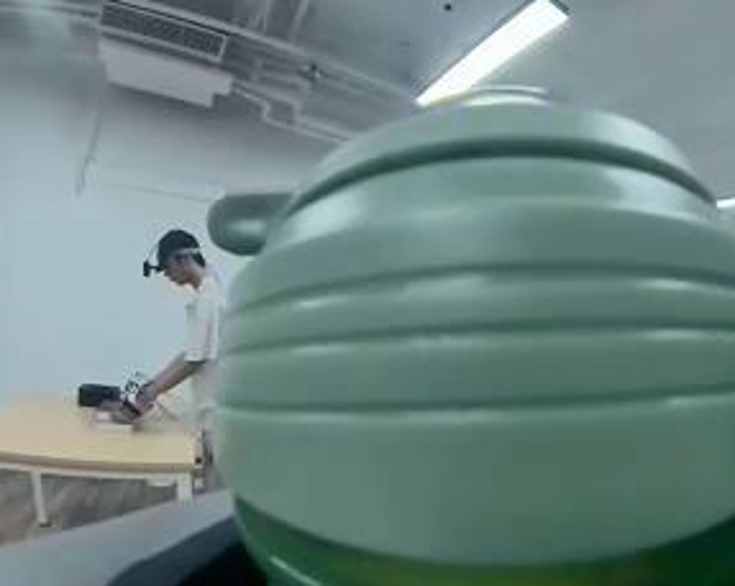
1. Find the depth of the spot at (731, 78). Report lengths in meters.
2.045 meters
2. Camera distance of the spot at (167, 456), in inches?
57.9 inches
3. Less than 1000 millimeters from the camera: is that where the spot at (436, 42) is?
No
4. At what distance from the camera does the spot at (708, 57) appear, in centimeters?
198.7 centimeters
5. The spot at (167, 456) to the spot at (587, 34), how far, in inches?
144.5 inches
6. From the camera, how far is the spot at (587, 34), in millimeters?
2302 millimeters
